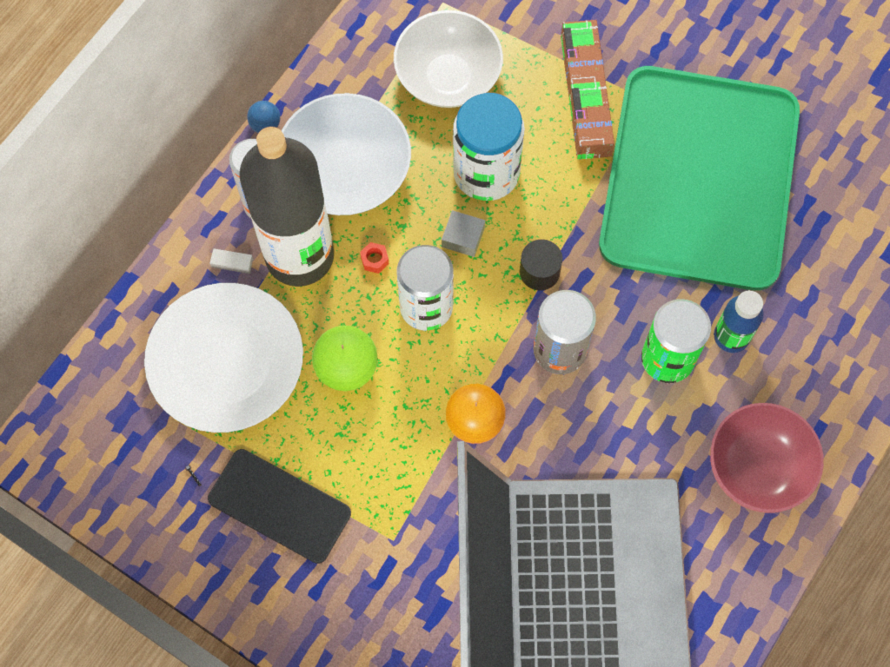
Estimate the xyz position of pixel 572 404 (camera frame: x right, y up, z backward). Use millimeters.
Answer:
(155, -86, -1755)

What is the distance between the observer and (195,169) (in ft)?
6.815

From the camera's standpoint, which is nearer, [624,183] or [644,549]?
[644,549]

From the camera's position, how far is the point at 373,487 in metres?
1.721

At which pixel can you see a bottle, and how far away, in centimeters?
[288,208], 159.2 centimeters

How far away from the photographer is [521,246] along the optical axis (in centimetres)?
182.6

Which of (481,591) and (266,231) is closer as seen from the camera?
(481,591)

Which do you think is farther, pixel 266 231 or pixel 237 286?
pixel 237 286

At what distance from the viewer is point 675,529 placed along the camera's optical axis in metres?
1.691

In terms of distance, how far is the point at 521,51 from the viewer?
1.921 m

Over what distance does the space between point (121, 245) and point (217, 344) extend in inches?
12.16

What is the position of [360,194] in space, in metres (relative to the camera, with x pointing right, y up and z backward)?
(-0.108, 0.178, -1.846)

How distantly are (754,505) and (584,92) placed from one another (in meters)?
0.567

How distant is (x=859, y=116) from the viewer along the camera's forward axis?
188.7cm

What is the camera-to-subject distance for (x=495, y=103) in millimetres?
1738

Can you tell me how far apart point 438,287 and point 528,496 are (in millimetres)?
268

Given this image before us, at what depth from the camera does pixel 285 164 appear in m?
1.555

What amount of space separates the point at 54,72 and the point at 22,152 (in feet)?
4.045
